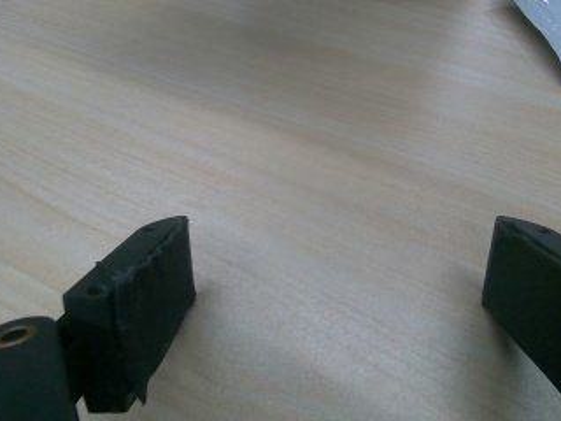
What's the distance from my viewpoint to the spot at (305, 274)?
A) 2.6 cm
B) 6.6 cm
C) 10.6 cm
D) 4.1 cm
C
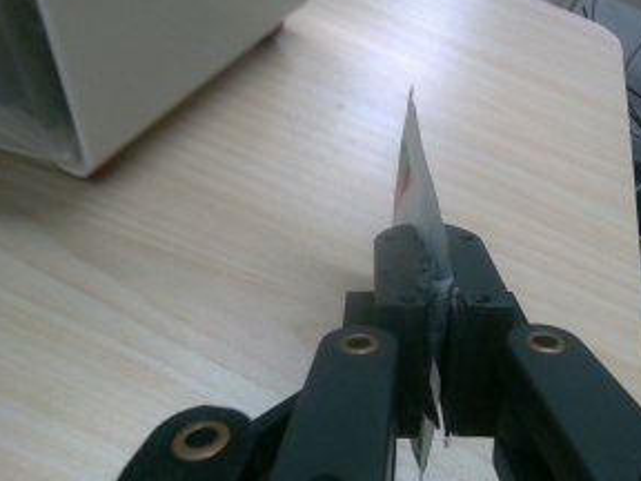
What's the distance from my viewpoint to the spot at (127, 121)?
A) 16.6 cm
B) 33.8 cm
A
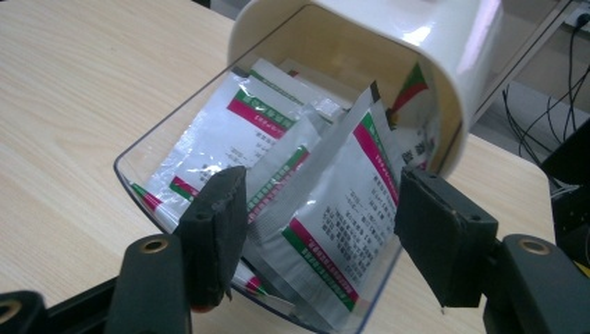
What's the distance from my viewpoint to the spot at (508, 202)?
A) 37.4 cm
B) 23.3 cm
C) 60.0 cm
A
